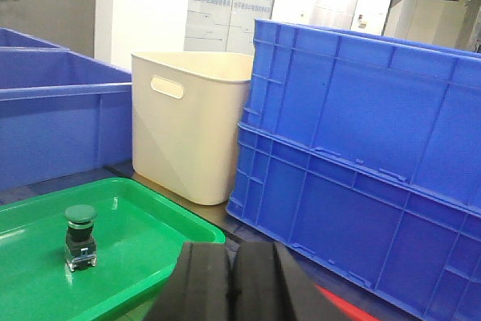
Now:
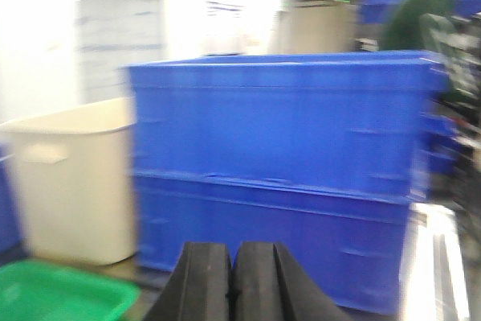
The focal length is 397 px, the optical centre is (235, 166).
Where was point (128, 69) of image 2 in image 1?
[257, 26]
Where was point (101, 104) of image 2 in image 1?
[212, 56]
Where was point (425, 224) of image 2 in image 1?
out of view
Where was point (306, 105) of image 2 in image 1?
[440, 103]
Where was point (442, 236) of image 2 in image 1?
out of view
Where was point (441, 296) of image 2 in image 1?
out of view
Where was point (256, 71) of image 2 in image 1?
[395, 54]
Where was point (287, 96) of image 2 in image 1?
[421, 88]
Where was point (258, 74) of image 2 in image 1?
[396, 58]
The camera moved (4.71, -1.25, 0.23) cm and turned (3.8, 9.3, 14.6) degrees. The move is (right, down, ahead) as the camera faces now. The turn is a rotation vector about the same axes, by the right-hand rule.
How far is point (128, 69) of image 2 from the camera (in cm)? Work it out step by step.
Same point in image 1: (257, 26)
Lens distortion: small
Without the rotation = (257, 26) rotated by (-3.8, -9.3, -14.6) degrees = (161, 61)
Disparity in x = 161 - 128 = 33 px
Pixels from centre = 161 - 235 = -74 px
Depth = (focal length * move right - pixels from centre * move ahead) / disparity = (397 * 4.71 - (-74) * 0.23) / 33 = (1869.87 - (-17.02)) / 33 = 1886.89 / 33 = 57.2 cm
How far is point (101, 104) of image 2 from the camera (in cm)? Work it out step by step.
Same point in image 1: (212, 56)
Lens distortion: small
Without the rotation = (212, 56) rotated by (-3.8, -9.3, -14.6) degrees = (123, 99)
Disparity in x = 123 - 101 = 22 px
Pixels from centre = 123 - 235 = -112 px
Depth = (focal length * move right - pixels from centre * move ahead) / disparity = (397 * 4.71 - (-112) * 0.23) / 22 = (1869.87 - (-25.76)) / 22 = 1895.63 / 22 = 86.2 cm
